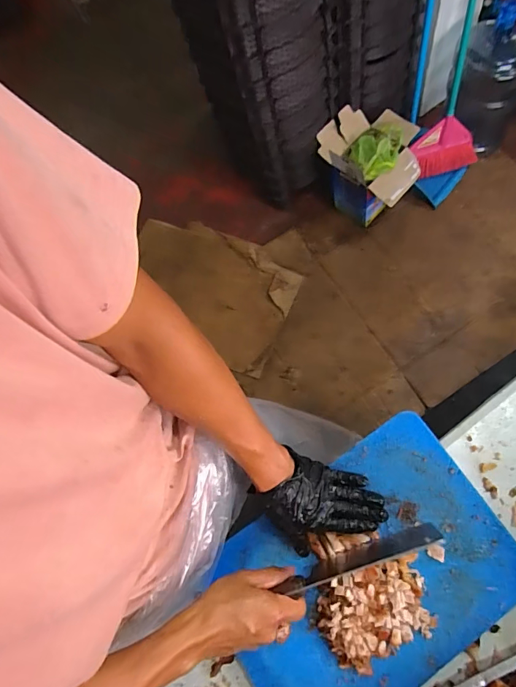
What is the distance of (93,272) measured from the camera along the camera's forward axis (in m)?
0.304

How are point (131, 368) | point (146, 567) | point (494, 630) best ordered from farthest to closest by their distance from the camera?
point (494, 630), point (146, 567), point (131, 368)

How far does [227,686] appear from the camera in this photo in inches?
22.93

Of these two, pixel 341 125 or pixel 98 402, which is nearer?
pixel 98 402

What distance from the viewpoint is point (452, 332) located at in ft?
4.274

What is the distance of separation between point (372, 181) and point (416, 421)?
3.258ft

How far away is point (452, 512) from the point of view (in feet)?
1.837

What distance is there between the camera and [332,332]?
1.436 meters

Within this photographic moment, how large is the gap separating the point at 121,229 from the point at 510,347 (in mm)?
1314

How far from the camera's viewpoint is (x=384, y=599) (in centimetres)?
54.3

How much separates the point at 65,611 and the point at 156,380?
186mm

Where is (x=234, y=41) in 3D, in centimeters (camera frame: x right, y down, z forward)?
(-4.0, -72.2, 104.5)

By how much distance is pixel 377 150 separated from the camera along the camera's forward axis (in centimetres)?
132.9

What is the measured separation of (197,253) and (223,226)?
0.182 metres

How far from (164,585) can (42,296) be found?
35.6 centimetres

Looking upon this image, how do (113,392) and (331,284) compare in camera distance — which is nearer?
(113,392)

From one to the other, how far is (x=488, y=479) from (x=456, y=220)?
44.62 inches

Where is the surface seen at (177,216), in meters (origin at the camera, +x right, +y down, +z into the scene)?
(-0.304, -0.525, 1.842)

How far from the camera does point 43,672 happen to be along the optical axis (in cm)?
32.1

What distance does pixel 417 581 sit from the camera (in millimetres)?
545

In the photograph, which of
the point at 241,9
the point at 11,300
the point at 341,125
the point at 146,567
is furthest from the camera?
the point at 341,125

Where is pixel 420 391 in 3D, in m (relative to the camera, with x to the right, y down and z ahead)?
(0.532, 0.154, 1.283)

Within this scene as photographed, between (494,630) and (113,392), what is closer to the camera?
(113,392)
